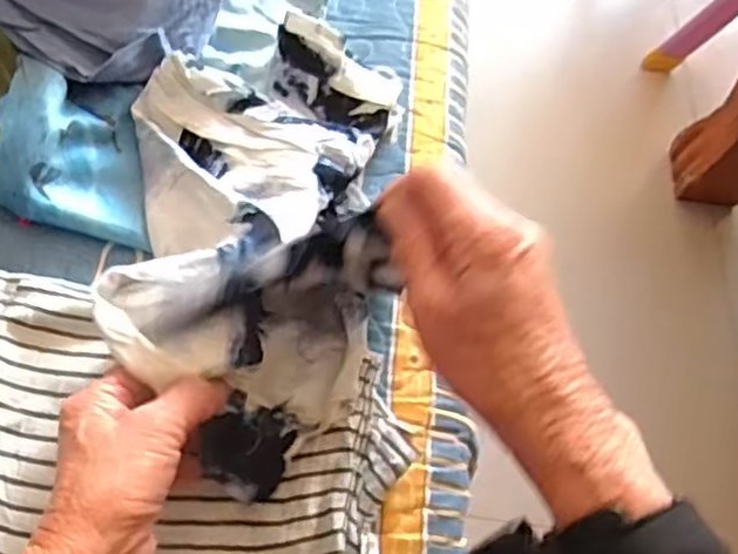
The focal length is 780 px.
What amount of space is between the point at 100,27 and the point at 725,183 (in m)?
0.797

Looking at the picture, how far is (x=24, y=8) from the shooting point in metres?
0.495

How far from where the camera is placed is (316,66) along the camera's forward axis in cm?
53.1

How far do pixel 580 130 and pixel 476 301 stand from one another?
0.964m

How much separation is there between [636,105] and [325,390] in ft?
2.873

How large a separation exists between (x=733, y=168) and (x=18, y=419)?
2.898 ft

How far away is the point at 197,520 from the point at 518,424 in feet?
0.625

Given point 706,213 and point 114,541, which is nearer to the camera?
point 114,541

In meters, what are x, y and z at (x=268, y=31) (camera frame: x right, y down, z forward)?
(-0.080, -0.189, 0.583)

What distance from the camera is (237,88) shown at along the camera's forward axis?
51.9 centimetres

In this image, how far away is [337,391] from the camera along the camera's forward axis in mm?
441

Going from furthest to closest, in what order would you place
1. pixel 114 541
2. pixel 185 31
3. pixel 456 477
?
pixel 185 31
pixel 456 477
pixel 114 541

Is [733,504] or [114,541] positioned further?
[733,504]

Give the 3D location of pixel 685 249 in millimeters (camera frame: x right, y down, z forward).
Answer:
(399, -38, 1080)

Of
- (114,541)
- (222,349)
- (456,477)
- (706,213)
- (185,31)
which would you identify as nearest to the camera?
(114,541)

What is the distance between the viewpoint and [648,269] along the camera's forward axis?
1.119 meters

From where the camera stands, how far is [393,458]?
45.2 cm

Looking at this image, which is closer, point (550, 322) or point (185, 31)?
point (550, 322)

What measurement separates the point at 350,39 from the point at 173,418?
35.3 cm

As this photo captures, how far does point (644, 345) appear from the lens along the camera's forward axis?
1.105m

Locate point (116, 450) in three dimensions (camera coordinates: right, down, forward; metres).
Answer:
(-0.112, 0.076, 0.330)

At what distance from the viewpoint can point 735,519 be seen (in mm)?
957

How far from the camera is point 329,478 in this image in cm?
44.1
